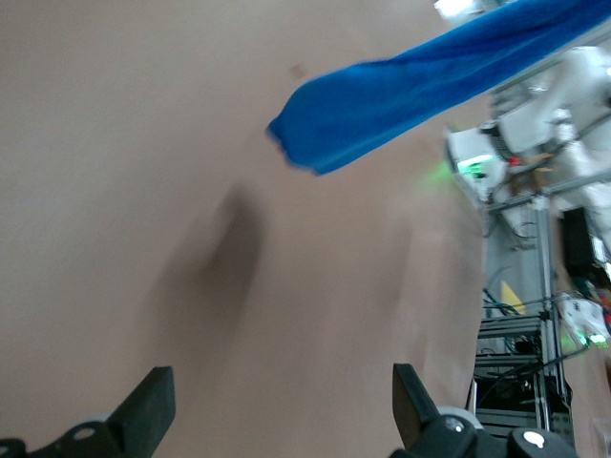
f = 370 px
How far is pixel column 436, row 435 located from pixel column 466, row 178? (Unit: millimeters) About 1082 millimeters.
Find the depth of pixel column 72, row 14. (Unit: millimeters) About 422 millimeters.
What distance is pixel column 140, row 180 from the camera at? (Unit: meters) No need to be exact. About 0.43 meters.
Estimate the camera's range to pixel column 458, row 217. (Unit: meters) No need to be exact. About 1.02 meters.
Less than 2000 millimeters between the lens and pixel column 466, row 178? Yes.
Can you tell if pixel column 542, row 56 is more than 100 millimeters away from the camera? Yes.
